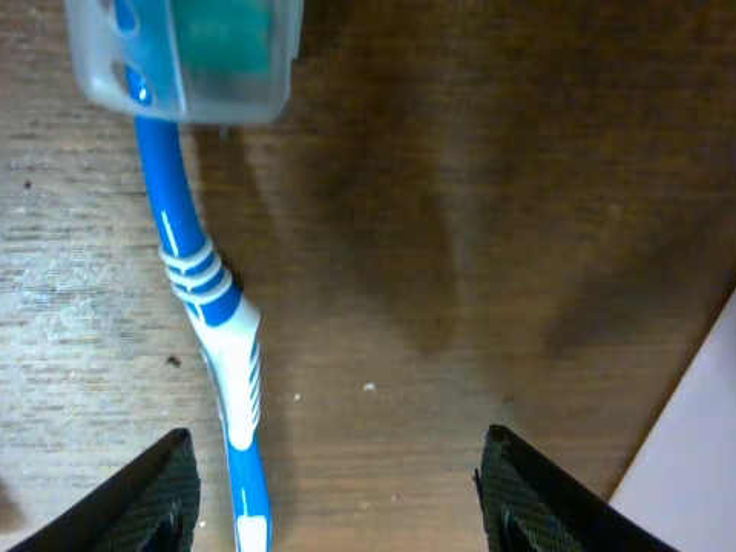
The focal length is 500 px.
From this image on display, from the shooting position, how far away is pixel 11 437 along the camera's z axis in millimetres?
121

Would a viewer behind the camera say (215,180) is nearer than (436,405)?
Yes

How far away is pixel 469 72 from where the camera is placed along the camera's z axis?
0.228ft

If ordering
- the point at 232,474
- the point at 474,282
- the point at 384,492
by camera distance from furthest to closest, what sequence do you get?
the point at 384,492 > the point at 232,474 > the point at 474,282

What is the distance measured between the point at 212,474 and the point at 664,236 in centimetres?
11.9

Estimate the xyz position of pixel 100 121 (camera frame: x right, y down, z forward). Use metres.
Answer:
(-0.040, -0.023, 0.072)

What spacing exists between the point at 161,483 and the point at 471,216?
6.5cm

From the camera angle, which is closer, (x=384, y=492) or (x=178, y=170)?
(x=178, y=170)

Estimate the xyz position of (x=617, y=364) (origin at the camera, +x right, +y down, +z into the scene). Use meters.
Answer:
(0.052, 0.019, 0.107)

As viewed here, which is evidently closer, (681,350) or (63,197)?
(63,197)

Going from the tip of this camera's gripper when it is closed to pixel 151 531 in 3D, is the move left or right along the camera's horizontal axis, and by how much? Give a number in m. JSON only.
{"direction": "left", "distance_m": 0.026}

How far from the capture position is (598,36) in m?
0.067

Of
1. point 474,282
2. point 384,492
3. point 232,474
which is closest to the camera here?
point 474,282

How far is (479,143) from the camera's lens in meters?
0.076

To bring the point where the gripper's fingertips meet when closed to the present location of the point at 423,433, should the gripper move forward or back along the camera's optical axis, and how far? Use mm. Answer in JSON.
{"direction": "forward", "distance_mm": 26}

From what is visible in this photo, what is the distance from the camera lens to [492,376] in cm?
10.9

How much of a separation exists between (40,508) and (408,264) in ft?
0.452

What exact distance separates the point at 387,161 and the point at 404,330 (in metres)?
0.036

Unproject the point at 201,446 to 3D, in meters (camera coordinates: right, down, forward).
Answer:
(-0.042, 0.043, 0.124)

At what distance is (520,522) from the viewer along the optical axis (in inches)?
3.01

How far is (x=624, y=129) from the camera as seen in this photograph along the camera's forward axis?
75mm

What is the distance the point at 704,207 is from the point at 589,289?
0.87 inches

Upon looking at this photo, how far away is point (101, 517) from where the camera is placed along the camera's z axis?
0.198 feet

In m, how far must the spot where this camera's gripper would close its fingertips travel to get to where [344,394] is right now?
0.018

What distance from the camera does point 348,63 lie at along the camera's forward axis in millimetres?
68

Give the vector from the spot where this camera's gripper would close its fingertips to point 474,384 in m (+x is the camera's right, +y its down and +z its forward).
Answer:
(0.029, -0.010, 0.015)
